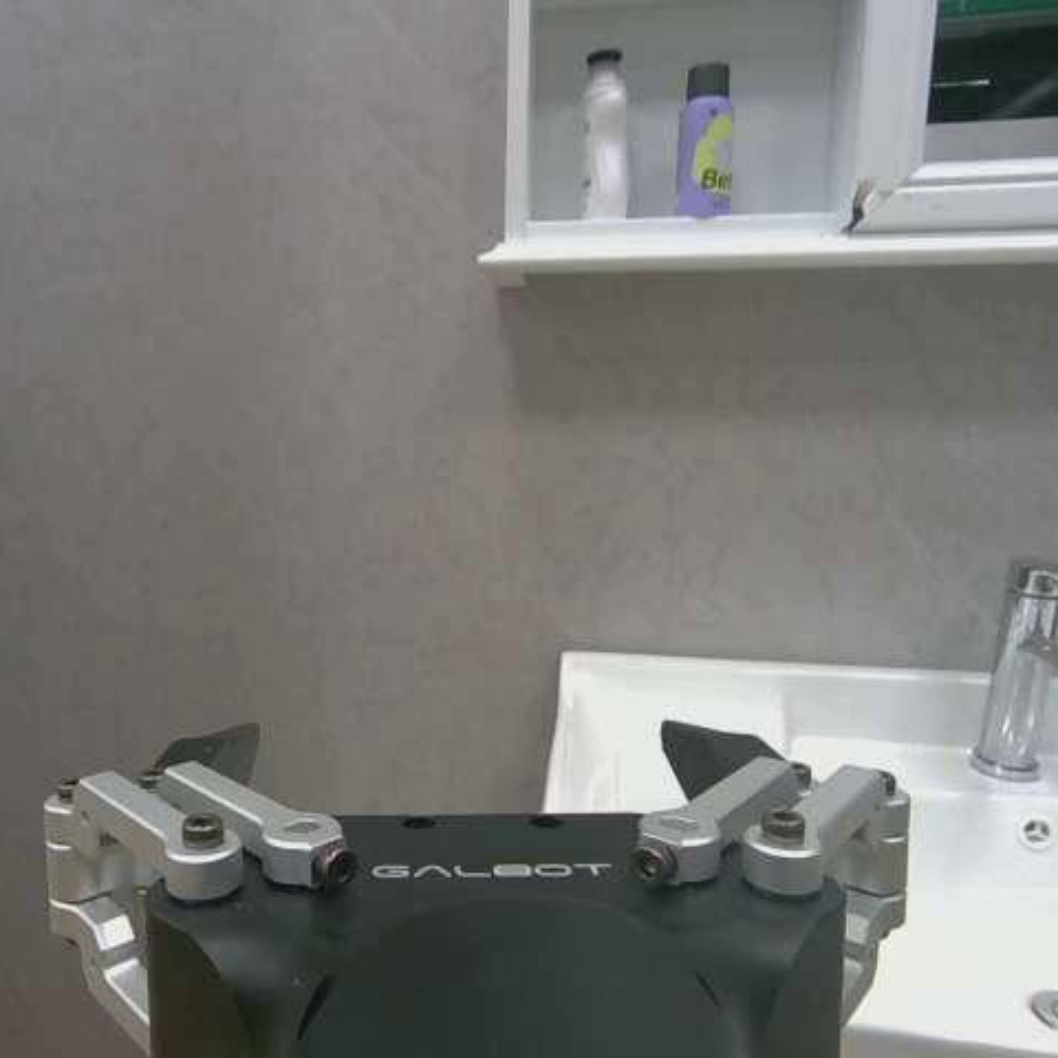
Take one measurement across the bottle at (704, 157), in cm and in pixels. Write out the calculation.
Actual size: about 12.1 cm
Edge pixels: (703, 217), (707, 65)
Size in pixels = sqrt((707 - 703)^2 + (217 - 65)^2) = 152 px
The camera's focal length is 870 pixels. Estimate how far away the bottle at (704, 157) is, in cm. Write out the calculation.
Depth = focal length * actual size / size in pixels = 870 * 12.1 / 152 = 69.3 cm
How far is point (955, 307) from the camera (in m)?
0.732
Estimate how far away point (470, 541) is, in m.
0.844
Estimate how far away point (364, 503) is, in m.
0.856
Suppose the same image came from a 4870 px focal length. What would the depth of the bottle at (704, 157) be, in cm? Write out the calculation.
Depth = focal length * actual size / size in pixels = 4870 * 12.1 / 152 = 387.7 cm
